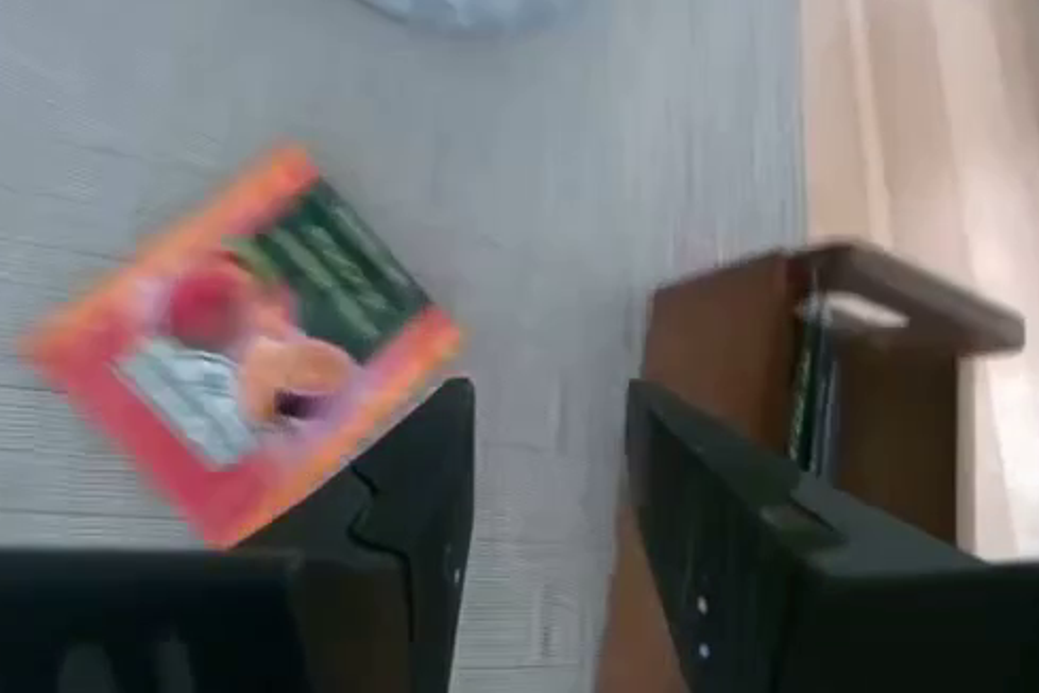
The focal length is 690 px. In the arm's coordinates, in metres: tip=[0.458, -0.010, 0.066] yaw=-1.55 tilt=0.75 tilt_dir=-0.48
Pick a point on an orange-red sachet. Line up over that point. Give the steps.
Orange-red sachet: pixel (243, 341)
Spot straight below the gripper: (398, 454)
Error right in the picture ≈ -0.040 m
Error up in the picture ≈ 0.025 m
Picture right, in the arm's axes = (cos(yaw), sin(yaw)) = (cos(-1.55), sin(-1.55)) = (0.021, -1.000)
Picture up, in the arm's axes = (-sin(yaw), cos(yaw)) = (1.000, 0.021)
Move = error right × picture right + error up × picture up = -0.040 × (0.021, -1.000) + 0.025 × (1.000, 0.021) = (0.024, 0.041) m
New position = tip + move = (0.458, -0.010) + (0.024, 0.041) = (0.482, 0.031) m
Distance to move = √(0.024² + 0.041²) = 0.048 m
Lined up before moving (within 0.02 m)? 0.048 ≥ 0.02, so no
